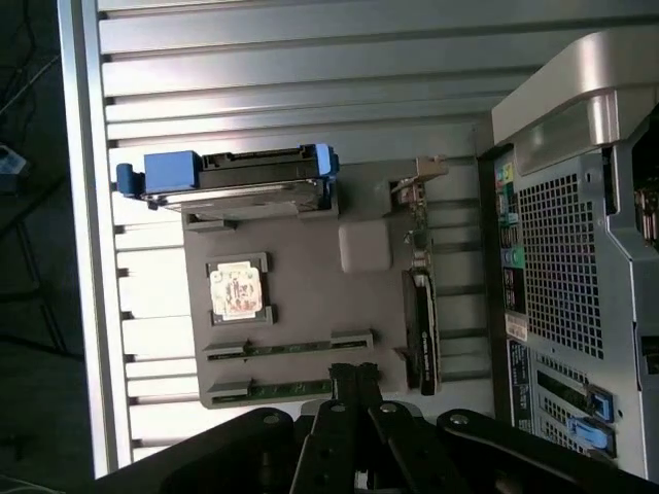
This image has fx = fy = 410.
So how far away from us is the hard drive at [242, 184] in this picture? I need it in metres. It's about 0.219 m away.
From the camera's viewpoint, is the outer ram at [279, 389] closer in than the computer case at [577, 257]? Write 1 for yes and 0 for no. 0
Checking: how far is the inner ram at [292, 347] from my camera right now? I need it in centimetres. That's 35.7 cm.
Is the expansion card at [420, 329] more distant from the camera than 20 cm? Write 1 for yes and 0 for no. 1
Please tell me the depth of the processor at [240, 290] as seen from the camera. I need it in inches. Close to 13.8 in.
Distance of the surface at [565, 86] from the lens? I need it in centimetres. Roughly 22.0 cm from the viewpoint.
